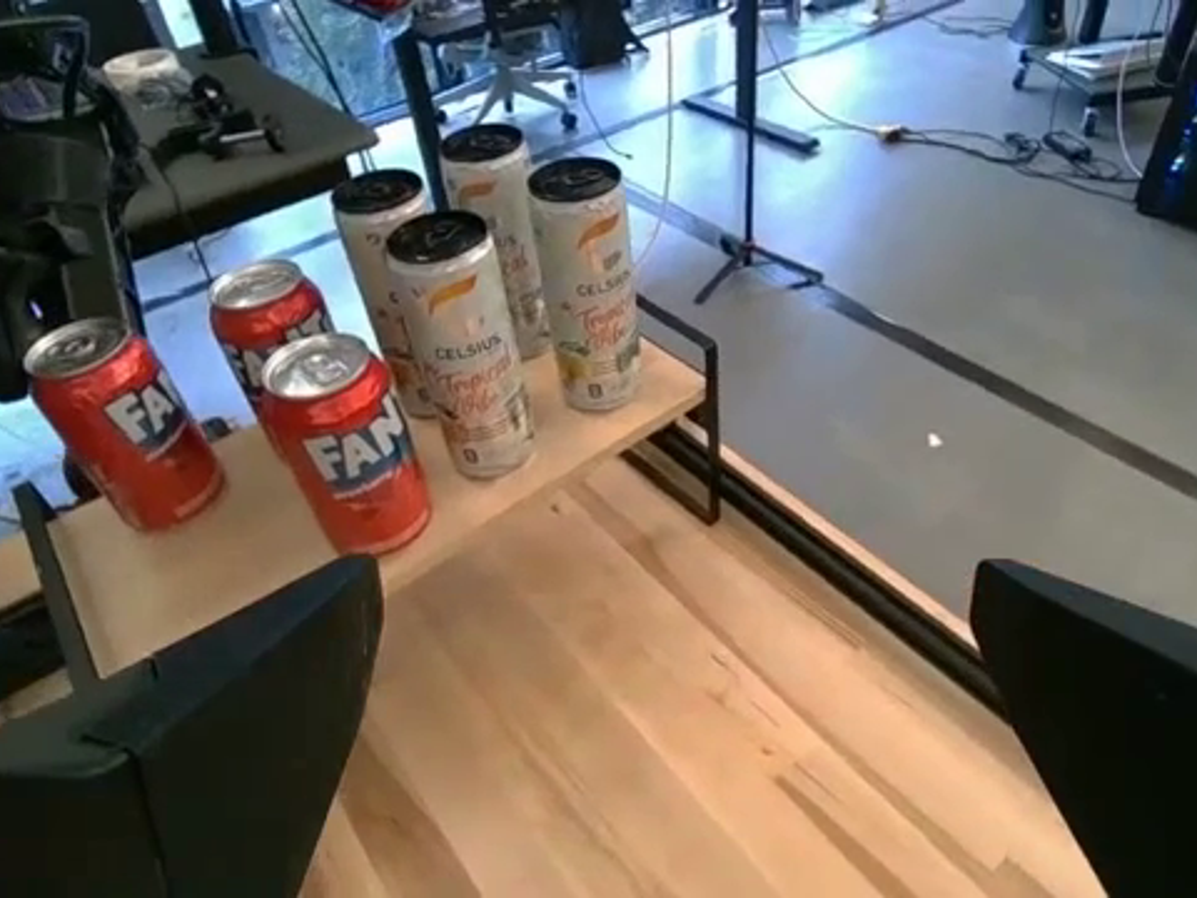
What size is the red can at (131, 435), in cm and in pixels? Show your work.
Actual size ≈ 13.0 cm
Edge pixels: (61, 327), (185, 517)
Size in pixels = √((185 - 61)² + (517 - 327)²) = 227 px
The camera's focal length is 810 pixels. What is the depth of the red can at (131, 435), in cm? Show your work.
Distance = focal length × actual size / size in pixels = 810 × 13.0 / 227 = 46.4 cm
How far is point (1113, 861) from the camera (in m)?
0.08
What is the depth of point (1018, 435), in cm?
193.2
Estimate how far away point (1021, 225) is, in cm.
264.2
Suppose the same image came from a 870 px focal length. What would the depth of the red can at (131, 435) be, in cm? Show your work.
Distance = focal length × actual size / size in pixels = 870 × 13.0 / 227 = 49.8 cm
